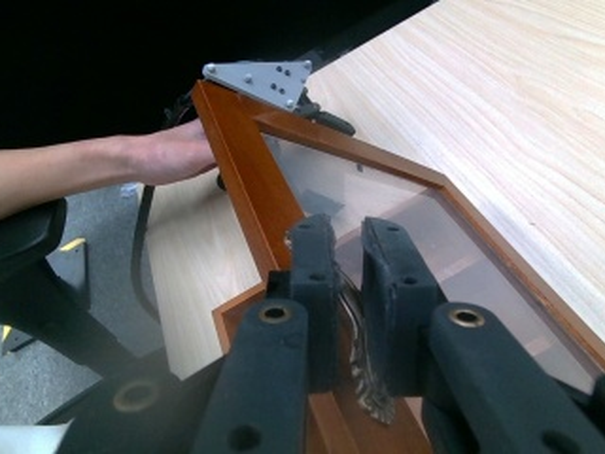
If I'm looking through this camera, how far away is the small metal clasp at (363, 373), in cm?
approx. 9.7 cm
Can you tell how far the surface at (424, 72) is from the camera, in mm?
approx. 451 mm
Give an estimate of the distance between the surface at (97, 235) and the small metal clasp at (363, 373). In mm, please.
approx. 1681 mm
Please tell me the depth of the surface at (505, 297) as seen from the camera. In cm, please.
approx. 25.7 cm
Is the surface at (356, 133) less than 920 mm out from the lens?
yes
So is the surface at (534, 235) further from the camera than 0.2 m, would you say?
yes
